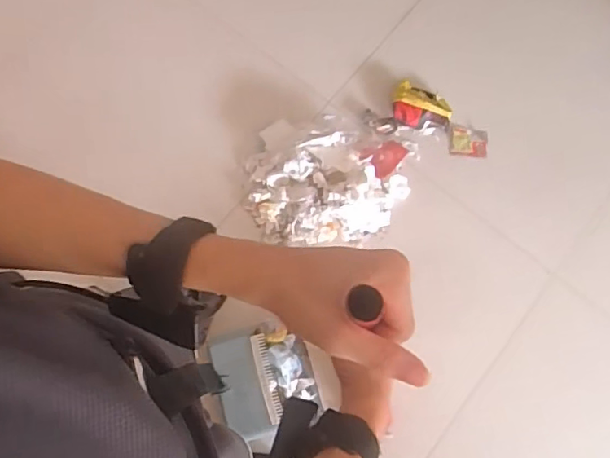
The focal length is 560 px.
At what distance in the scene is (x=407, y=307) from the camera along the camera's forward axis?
34.8 centimetres

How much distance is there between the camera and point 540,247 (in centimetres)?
163.3

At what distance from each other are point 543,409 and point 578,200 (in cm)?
64.9

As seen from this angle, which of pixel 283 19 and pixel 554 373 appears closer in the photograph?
pixel 554 373

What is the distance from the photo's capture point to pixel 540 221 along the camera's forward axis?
165.9 centimetres

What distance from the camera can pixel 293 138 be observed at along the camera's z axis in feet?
5.145

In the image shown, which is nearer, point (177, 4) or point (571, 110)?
point (177, 4)

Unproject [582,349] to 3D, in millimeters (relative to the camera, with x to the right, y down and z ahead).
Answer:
(760, 329, 1549)

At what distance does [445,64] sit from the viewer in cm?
190.2

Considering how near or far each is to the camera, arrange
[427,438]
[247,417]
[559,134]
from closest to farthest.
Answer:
[247,417]
[427,438]
[559,134]

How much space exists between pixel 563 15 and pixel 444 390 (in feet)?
4.303

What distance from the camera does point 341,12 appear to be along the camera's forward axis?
1899mm

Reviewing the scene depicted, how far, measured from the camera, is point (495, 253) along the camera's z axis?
1.632m

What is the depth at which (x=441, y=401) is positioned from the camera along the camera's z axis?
1.547 m

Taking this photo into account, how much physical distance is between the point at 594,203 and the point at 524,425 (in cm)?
71.7

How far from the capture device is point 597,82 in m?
1.868

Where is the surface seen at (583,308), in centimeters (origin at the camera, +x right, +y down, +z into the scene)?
(78.1, 22.3, 158.6)

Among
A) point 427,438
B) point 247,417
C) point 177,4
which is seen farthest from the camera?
point 177,4

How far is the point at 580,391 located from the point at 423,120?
856mm

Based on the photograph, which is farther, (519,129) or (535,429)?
(519,129)

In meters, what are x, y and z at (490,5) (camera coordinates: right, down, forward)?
(0.630, -0.759, 1.913)

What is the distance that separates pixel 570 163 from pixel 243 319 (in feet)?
3.811

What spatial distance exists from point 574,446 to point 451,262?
56.8 centimetres
